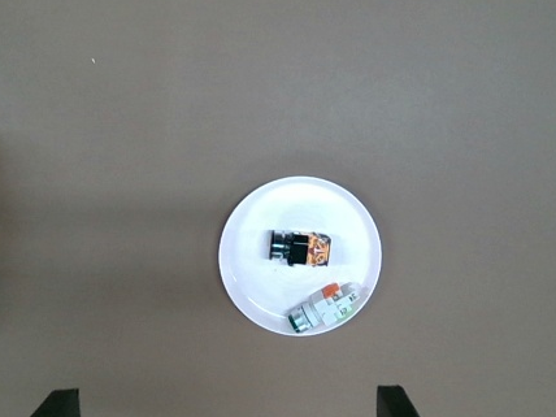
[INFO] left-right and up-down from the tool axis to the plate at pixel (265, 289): right 2.0 centimeters, down 7.8 centimeters
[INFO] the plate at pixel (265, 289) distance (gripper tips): 43.0 centimeters
